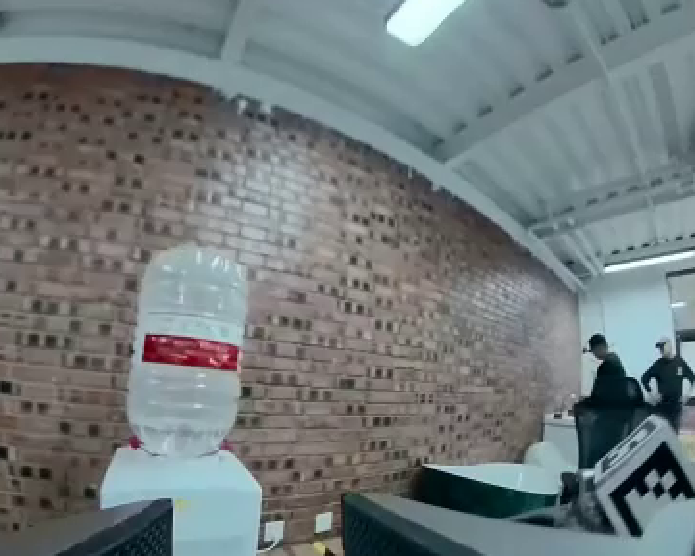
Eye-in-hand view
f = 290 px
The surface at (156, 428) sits 39.6 cm from the camera.
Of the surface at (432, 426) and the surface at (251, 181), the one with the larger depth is the surface at (432, 426).
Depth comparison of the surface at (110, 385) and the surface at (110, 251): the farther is the surface at (110, 251).
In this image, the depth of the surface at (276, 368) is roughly 109.6 cm.
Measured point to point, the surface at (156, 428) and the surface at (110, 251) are 75.6 cm apart.
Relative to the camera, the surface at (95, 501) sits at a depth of 52.5 cm.
